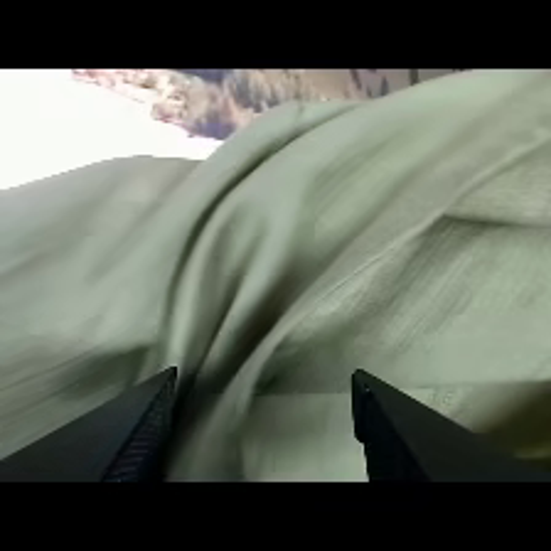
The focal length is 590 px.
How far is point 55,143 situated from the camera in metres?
0.25

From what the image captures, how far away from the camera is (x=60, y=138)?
252 millimetres

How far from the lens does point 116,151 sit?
26.8 cm

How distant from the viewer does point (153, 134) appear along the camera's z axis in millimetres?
281

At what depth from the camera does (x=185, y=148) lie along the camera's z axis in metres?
0.29
